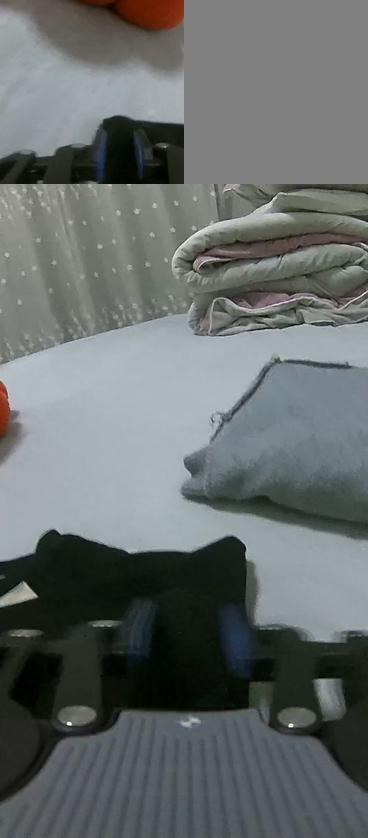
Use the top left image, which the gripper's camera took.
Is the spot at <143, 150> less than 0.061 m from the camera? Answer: no
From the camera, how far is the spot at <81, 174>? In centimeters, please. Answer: 9.7 cm
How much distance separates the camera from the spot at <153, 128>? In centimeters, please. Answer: 21.3 cm
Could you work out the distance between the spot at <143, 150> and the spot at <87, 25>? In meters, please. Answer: 0.193 m
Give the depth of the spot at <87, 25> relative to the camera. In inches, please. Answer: 10.6 in
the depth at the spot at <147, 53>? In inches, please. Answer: 11.6 in
